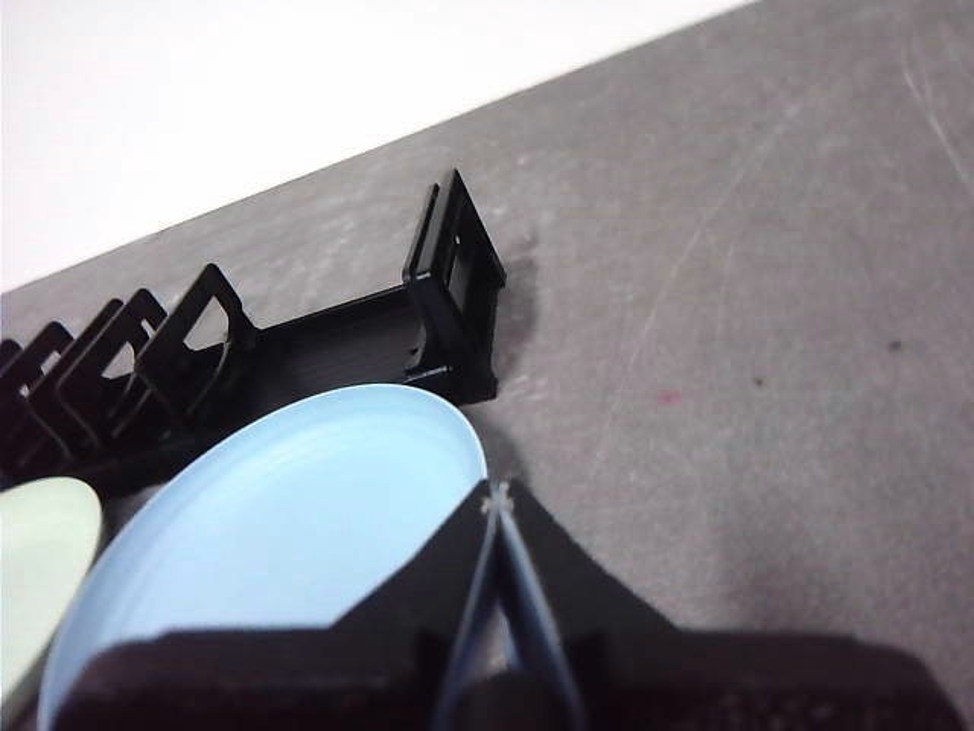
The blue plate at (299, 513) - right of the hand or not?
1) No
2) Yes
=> 1
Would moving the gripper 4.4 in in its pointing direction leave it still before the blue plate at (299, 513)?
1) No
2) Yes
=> 2
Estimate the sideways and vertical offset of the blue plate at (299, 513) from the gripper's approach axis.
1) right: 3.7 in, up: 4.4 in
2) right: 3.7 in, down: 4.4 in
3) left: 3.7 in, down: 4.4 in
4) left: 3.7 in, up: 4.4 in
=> 3
